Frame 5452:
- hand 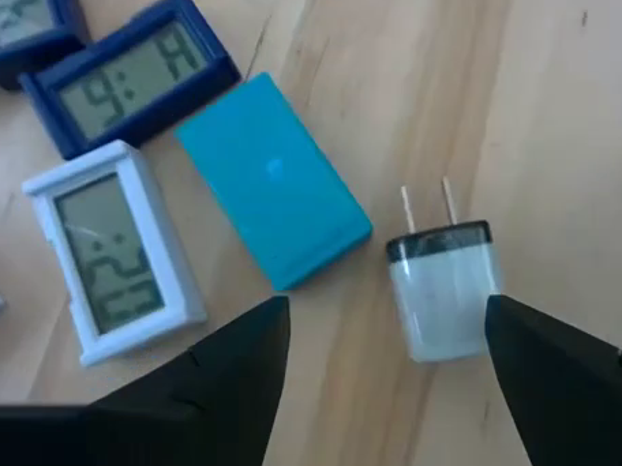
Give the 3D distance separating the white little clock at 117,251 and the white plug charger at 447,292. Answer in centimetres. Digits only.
9.9

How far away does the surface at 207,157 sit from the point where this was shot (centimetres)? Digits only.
14.0

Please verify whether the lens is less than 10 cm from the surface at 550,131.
no

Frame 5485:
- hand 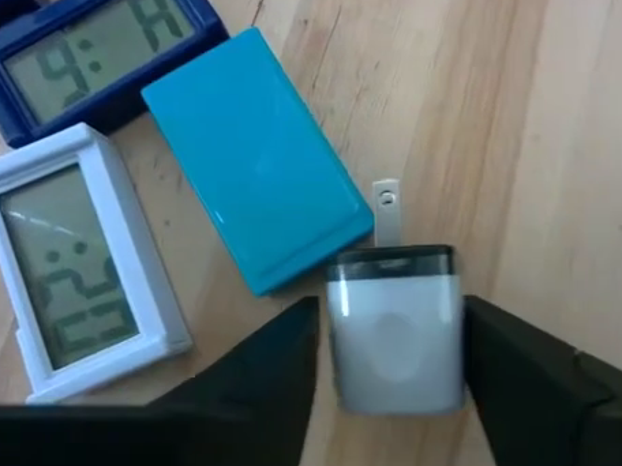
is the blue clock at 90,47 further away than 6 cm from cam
yes

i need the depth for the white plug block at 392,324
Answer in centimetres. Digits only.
9.0

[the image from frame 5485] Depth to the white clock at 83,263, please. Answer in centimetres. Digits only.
11.3

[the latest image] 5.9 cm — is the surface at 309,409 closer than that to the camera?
no

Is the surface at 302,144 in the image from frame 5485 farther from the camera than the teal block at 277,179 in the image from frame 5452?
no

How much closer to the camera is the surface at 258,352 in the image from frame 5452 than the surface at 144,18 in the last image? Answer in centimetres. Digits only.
4.2

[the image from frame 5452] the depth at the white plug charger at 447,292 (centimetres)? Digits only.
11.4

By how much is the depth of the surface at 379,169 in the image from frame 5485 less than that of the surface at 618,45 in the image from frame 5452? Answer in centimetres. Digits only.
2.1

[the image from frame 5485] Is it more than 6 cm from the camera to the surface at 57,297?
yes

